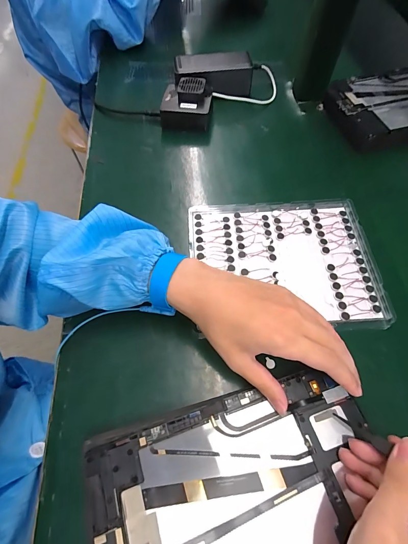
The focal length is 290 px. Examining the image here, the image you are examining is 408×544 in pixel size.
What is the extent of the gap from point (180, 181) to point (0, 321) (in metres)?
0.292

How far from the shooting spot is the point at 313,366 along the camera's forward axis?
0.227 meters

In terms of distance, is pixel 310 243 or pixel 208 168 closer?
pixel 310 243

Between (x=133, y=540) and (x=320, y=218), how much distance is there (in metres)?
0.370

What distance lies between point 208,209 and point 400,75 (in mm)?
449

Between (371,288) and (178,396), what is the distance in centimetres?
23.9

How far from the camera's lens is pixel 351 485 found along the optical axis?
0.747ft

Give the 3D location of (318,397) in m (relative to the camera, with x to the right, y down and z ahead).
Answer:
(0.104, 0.114, 0.260)

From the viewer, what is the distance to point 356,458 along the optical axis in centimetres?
23.0

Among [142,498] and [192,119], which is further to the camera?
[192,119]

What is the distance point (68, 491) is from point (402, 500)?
0.817 feet

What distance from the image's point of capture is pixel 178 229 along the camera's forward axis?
38.1 centimetres

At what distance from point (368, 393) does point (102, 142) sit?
0.493m

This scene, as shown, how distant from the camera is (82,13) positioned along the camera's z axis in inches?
21.18

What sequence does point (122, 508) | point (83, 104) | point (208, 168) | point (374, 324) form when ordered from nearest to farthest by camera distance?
point (122, 508) → point (374, 324) → point (208, 168) → point (83, 104)

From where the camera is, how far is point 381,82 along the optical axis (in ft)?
1.619

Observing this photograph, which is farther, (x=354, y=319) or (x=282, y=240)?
(x=282, y=240)

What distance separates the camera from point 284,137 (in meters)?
0.456

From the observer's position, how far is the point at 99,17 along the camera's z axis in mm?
533

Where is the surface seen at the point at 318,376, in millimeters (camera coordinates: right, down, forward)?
(108, 99, 269)

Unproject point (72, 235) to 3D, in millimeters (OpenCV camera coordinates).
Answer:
(-122, -34, 265)

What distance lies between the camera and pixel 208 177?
41.2 cm

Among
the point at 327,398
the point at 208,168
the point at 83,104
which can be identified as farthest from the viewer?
the point at 83,104
